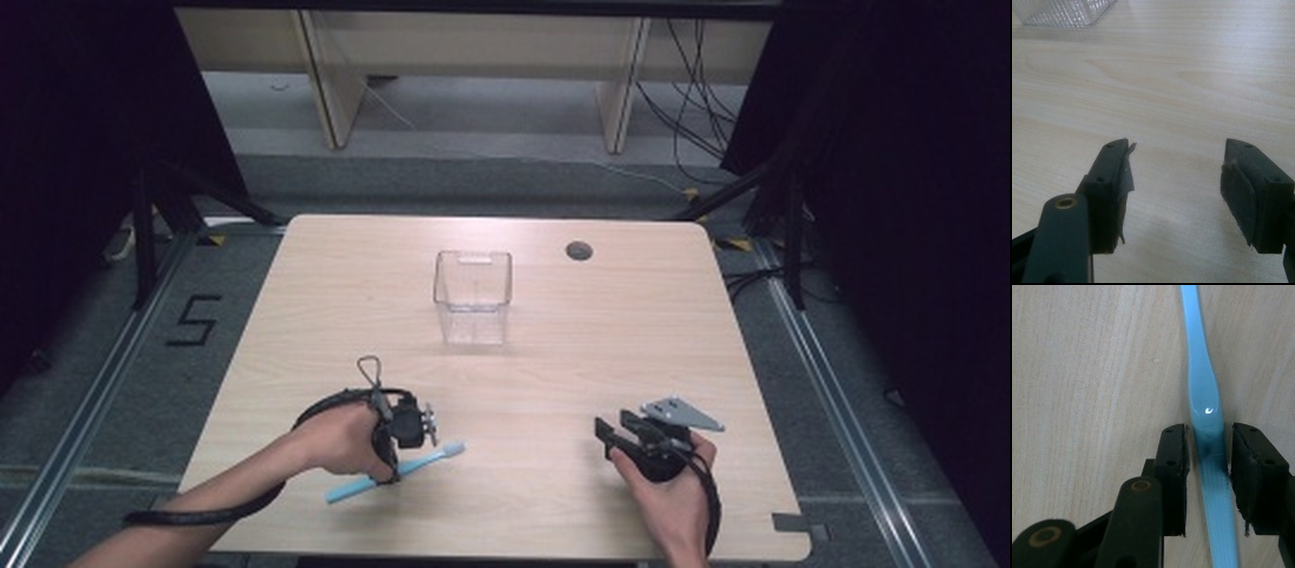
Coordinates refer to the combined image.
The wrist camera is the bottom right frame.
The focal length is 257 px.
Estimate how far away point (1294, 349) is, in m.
0.100
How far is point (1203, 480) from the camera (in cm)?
9.7
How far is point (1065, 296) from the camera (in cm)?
9.3
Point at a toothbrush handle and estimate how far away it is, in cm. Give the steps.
Position in the image: (1204, 396)
Opposite edges: (1193, 428), (1224, 424)
Apparent span = sqrt((1224 - 1193)**2 + (428 - 424)**2) = 31 px
Physical span ~ 1.2 cm
Depth = focal length * physical span / apparent span = 257 * 1.2 / 31 = 9.9 cm
